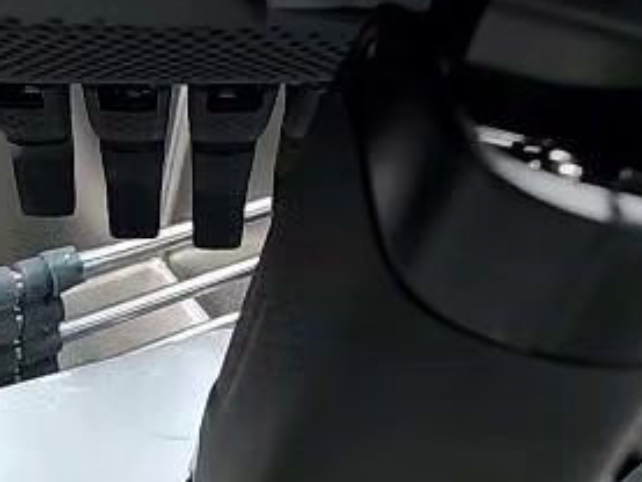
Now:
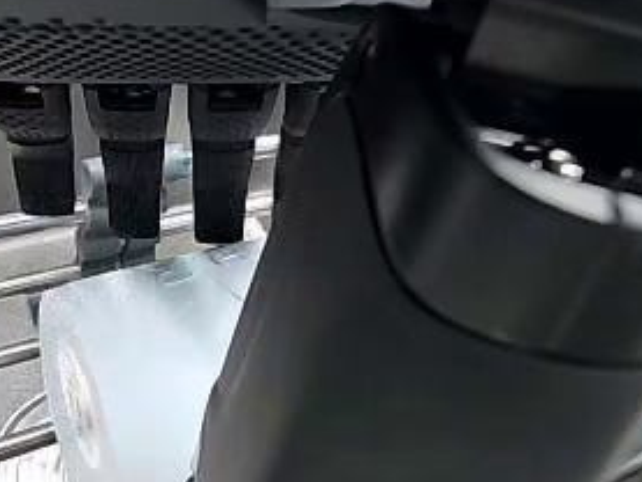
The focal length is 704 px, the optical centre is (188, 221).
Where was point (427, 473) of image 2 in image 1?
on the gripper
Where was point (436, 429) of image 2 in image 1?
on the gripper
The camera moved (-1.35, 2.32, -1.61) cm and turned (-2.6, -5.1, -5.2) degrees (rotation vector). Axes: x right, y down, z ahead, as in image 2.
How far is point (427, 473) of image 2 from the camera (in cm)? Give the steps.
Same point in image 1: it moves with the camera, so can't triangulate
Estimated depth ≈ 6.6 cm
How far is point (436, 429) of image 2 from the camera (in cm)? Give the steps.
Same point in image 1: it moves with the camera, so can't triangulate
Estimated depth ≈ 6.4 cm
